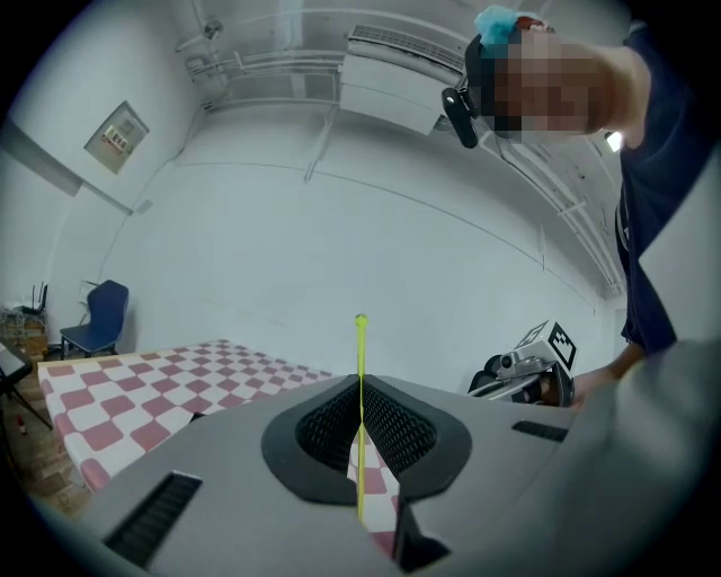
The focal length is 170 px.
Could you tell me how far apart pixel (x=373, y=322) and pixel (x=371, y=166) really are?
127.7 centimetres.
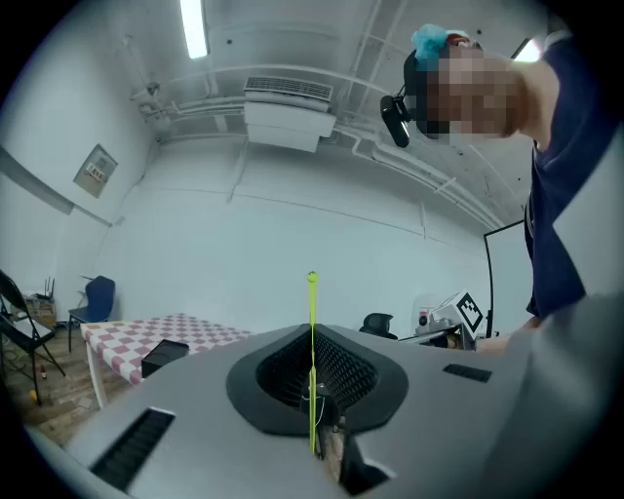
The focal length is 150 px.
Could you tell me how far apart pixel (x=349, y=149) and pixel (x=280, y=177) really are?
123.1 centimetres.
